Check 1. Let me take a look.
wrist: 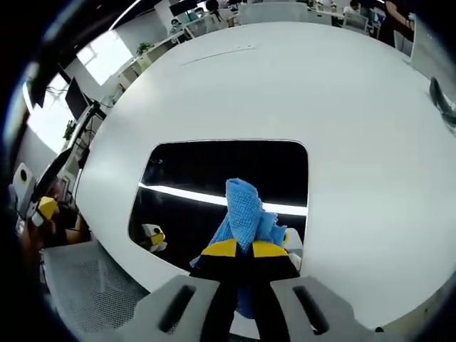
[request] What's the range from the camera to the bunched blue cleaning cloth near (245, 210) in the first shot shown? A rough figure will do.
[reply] 4 inches
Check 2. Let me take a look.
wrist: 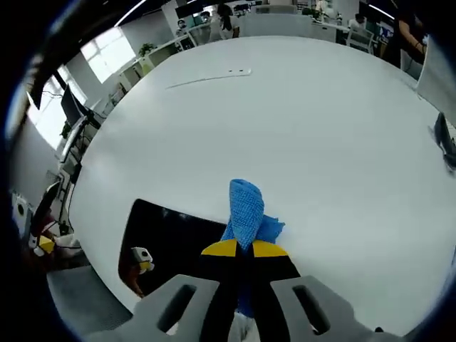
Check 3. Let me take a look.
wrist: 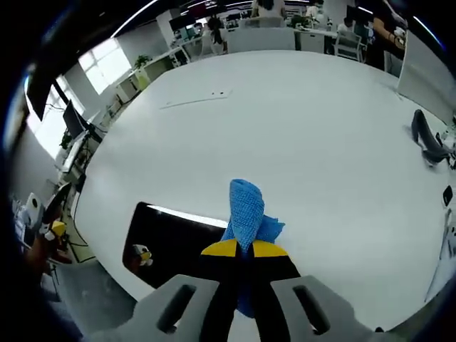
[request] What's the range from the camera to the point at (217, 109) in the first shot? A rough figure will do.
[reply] 9 inches
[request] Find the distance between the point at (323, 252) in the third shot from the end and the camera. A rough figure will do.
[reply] 4 inches
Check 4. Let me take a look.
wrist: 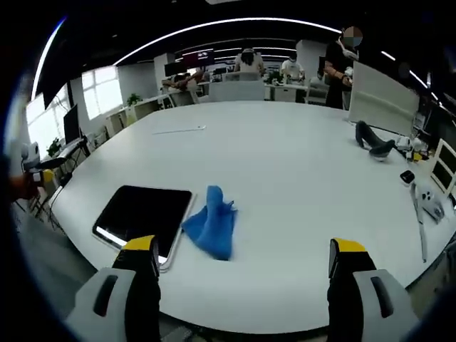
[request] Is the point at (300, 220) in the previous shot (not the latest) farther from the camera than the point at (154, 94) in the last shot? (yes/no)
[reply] no
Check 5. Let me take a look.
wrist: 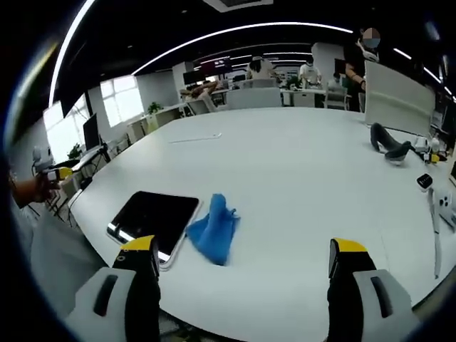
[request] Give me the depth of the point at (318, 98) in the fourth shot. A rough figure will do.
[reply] 91 inches
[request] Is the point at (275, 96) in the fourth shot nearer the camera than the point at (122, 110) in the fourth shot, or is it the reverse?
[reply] the point at (275, 96) in the fourth shot
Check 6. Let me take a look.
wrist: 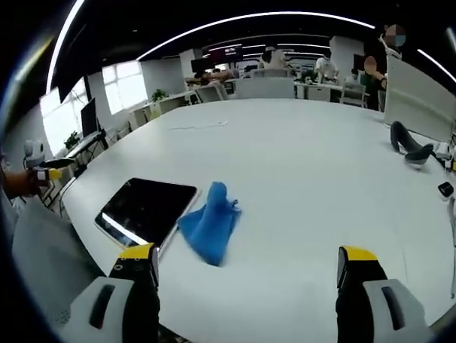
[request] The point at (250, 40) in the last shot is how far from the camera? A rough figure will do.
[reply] 155 inches
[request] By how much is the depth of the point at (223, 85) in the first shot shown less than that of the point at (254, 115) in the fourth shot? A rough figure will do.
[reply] 18 inches
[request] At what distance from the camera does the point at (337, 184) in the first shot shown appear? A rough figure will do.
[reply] 5 inches
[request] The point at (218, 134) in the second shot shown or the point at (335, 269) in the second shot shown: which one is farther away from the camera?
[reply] the point at (218, 134) in the second shot shown
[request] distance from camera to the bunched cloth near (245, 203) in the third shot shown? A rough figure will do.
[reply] 4 inches
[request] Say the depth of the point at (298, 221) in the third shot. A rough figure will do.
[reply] 8 inches
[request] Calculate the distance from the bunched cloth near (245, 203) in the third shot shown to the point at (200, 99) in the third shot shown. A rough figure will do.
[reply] 18 inches
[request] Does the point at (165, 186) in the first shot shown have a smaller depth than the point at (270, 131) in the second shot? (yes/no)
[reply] yes
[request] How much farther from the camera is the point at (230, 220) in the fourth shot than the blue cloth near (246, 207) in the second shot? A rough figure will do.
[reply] 5 inches
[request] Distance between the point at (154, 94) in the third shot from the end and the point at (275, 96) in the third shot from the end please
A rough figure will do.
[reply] 189 inches
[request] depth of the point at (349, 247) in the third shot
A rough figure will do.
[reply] 6 inches
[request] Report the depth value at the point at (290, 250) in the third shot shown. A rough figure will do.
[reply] 7 inches
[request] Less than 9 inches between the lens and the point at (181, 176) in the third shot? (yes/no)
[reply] no
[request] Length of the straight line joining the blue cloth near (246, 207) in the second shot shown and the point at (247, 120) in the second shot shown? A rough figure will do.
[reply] 7 inches
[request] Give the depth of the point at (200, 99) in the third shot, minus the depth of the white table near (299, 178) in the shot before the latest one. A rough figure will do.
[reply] 5 inches
